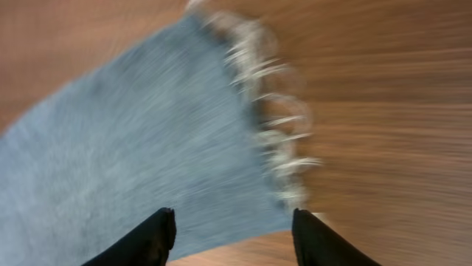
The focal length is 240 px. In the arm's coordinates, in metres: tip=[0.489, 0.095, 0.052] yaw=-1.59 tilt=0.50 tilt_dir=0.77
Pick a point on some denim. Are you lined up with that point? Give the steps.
Denim: pixel (133, 145)
Going straight down, the gripper lands at: (268, 181)
Error right in the picture ~ -0.109 m
Error up in the picture ~ 0.016 m
Picture right, in the arm's axes = (cos(yaw), sin(yaw)) = (cos(-1.59), sin(-1.59)) = (-0.019, -1.000)
Picture up, in the arm's axes = (-sin(yaw), cos(yaw)) = (1.000, -0.019)
Move = error right * picture right + error up * picture up = -0.109 * (-0.019, -1.000) + 0.016 * (1.000, -0.019) = (0.018, 0.109) m
Target = tip + move = (0.489, 0.095) + (0.018, 0.109) = (0.507, 0.204) m
Distance to move = sqrt(0.018**2 + 0.109**2) = 0.110 m
Lined up (within 0.02 m)? 0.110 >= 0.02, so no
